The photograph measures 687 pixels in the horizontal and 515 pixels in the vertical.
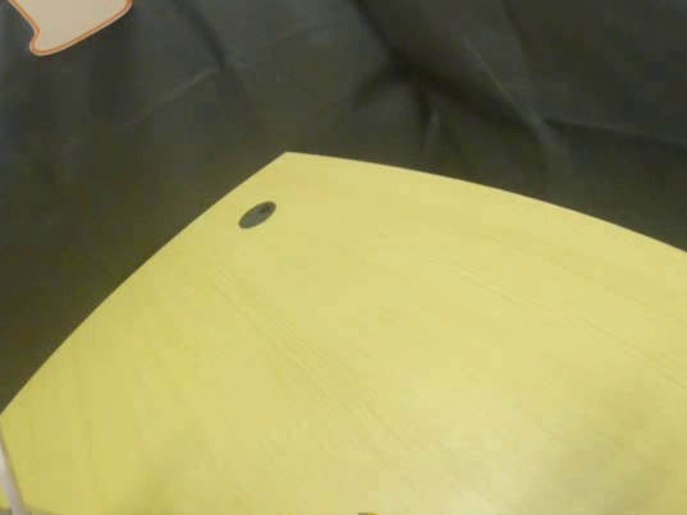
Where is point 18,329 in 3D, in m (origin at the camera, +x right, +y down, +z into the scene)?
(-0.509, 0.086, 0.515)

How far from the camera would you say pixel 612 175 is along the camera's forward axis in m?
0.447

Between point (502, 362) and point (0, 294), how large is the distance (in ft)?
2.154

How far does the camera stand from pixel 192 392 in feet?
1.076

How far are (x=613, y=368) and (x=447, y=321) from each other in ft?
0.393

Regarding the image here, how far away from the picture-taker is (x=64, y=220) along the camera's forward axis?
0.519m

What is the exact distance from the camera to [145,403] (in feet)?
1.127

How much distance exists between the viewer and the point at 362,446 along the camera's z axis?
8.96 inches

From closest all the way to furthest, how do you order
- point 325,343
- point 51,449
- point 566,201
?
point 325,343 → point 51,449 → point 566,201

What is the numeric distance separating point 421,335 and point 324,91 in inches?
20.90

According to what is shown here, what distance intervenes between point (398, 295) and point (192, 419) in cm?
20.1

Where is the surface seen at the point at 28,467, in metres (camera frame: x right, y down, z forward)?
(-0.389, 0.258, 0.345)

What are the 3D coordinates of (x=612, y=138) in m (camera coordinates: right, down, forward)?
(0.312, -0.188, 0.413)

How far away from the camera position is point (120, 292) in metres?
0.585

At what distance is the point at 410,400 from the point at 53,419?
1.480 feet

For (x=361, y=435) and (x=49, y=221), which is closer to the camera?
(x=361, y=435)

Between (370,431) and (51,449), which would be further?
(51,449)

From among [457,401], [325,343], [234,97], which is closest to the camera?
[457,401]

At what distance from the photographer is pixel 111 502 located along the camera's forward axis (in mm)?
256

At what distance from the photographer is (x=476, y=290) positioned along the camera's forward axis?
0.297 m

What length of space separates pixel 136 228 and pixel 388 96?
46.8 cm

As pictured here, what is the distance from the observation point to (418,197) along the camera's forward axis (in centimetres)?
43.3

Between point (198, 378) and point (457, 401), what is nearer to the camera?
point (457, 401)
